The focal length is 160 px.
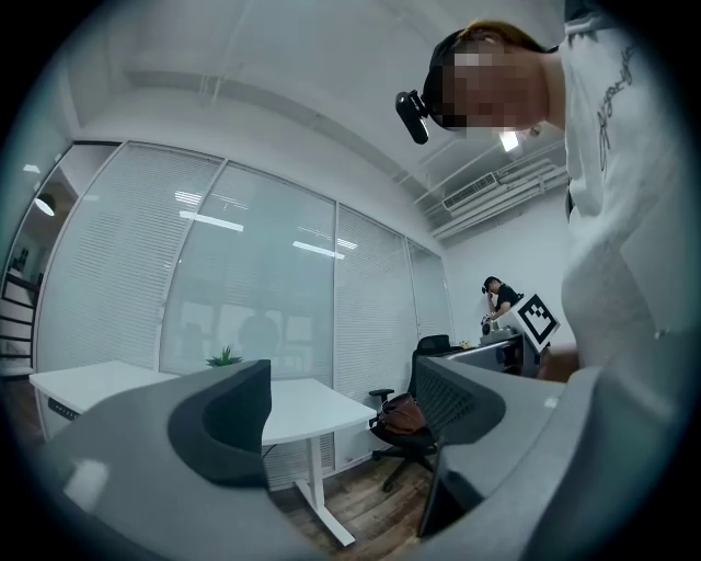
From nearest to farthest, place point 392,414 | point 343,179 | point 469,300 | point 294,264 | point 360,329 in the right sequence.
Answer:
point 392,414, point 294,264, point 360,329, point 343,179, point 469,300

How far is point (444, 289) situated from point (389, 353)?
1646 mm

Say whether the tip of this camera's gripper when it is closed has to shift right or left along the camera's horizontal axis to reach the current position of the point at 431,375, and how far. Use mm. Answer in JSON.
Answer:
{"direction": "right", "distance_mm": 33}

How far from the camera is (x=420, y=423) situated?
772mm

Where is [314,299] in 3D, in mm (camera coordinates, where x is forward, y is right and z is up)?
(1160, -258, -142)

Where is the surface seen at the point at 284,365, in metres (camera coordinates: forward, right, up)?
(0.911, -0.410, -0.527)

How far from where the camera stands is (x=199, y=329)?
69.3 cm

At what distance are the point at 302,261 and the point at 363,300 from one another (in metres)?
0.600

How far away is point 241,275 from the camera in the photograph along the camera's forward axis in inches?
35.87

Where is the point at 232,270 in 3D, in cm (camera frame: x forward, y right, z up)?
(88.6, -72.3, 6.0)

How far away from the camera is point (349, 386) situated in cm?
110.3

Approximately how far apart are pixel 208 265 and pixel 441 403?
116.2 centimetres

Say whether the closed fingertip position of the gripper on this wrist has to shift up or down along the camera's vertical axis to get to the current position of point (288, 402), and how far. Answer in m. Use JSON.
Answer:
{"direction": "down", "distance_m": 0.439}

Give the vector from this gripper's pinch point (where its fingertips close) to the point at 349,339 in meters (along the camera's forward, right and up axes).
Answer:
(1.116, -0.017, -0.402)

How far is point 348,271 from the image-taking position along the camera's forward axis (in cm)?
141.0

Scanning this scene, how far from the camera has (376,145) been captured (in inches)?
71.90

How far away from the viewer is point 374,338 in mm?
1365

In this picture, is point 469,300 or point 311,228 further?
point 469,300

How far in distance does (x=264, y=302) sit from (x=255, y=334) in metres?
0.200

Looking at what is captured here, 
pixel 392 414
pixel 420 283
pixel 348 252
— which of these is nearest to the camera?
pixel 392 414

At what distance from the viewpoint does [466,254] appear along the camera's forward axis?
254.0 cm

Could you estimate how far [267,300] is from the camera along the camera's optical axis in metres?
0.970

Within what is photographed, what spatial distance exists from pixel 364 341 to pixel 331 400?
708 mm

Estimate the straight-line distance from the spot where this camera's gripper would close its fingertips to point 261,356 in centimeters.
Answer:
99.7

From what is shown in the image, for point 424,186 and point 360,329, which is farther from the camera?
point 424,186

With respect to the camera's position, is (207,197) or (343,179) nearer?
(207,197)

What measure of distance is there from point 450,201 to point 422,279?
1349mm
